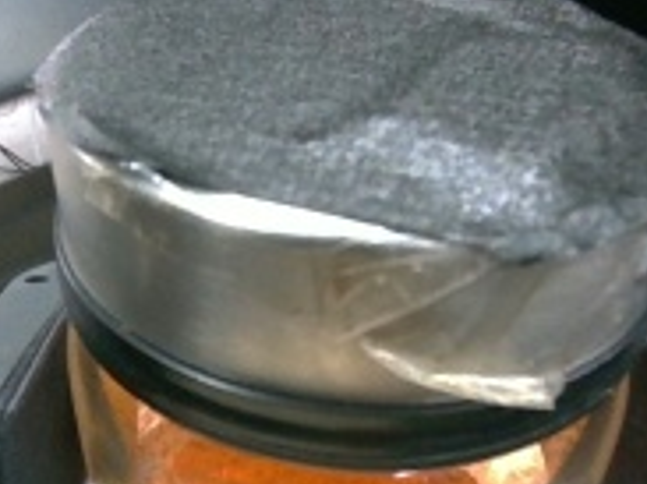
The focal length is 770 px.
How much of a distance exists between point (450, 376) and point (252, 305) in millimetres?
15

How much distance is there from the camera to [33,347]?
0.259 ft

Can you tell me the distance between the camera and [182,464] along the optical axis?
66mm

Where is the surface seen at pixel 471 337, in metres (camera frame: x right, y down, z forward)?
(0.010, 0.007, 0.055)

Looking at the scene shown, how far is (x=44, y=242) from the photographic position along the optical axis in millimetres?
343

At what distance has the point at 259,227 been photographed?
0.170 ft

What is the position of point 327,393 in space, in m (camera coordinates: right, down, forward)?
(0.000, 0.011, 0.057)

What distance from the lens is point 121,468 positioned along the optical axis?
73 mm

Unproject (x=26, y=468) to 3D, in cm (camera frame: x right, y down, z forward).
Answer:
(-3.0, 2.3, 7.5)

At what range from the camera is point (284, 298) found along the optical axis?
54 mm

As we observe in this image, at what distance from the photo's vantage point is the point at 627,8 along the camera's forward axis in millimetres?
1038

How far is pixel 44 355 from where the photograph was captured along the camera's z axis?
79 millimetres

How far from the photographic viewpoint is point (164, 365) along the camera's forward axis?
61 millimetres
